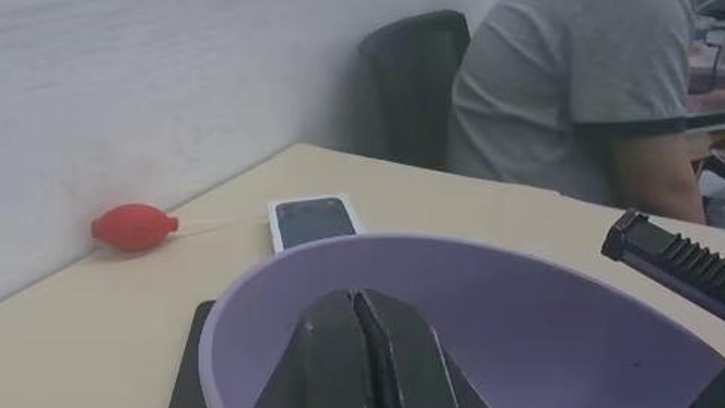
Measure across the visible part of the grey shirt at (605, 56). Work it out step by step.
Physical size ≈ 29.7 cm
Edges: (477, 29), (687, 74)
Size in the image = √((687 − 477)² + (74 − 29)²) = 215 px
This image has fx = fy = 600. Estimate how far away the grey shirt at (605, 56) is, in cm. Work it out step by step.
Depth = focal length × physical size ÷ size in the image = 600 × 29.7 ÷ 215 = 82.9 cm
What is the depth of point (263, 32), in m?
0.750
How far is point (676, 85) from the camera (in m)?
0.768
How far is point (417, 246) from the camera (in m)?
0.238
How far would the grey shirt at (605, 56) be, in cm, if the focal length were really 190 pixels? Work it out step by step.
Depth = focal length × physical size ÷ size in the image = 190 × 29.7 ÷ 215 = 26.2 cm
